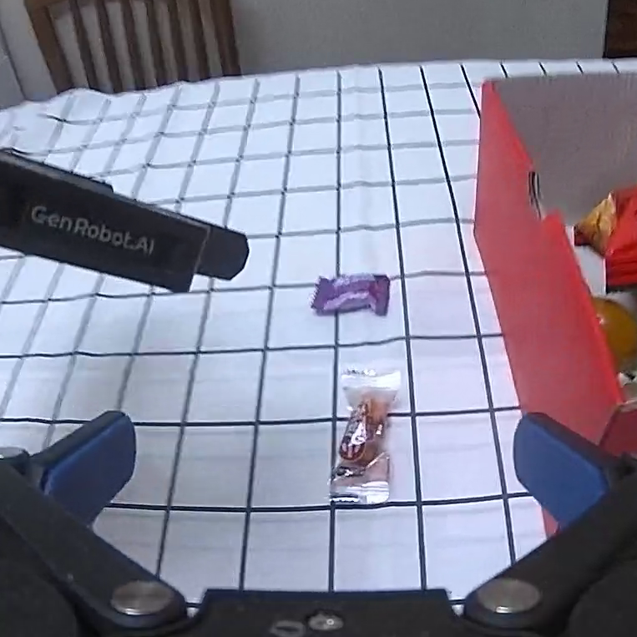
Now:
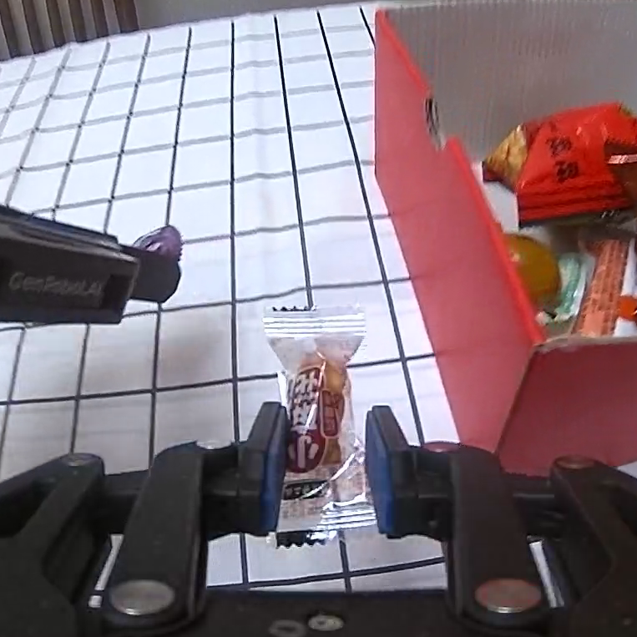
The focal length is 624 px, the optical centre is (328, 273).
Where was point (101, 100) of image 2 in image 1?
[212, 141]
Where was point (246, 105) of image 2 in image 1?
[352, 157]
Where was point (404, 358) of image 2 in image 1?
[492, 409]
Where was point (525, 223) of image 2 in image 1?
[612, 288]
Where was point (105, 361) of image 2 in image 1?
[211, 392]
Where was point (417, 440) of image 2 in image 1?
[498, 484]
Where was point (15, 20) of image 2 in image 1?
[118, 53]
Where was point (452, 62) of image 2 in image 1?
[550, 130]
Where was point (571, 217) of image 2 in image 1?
out of view
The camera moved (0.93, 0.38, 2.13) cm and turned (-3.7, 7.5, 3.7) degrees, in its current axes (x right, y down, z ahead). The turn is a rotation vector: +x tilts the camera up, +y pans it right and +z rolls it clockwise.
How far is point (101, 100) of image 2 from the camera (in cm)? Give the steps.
Same point in image 1: (212, 141)
Lens distortion: too large to triangulate
Depth by eye ~ 42.9 cm
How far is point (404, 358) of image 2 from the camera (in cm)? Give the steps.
Same point in image 1: (492, 409)
Lens distortion: too large to triangulate
Depth by eye ~ 26.7 cm
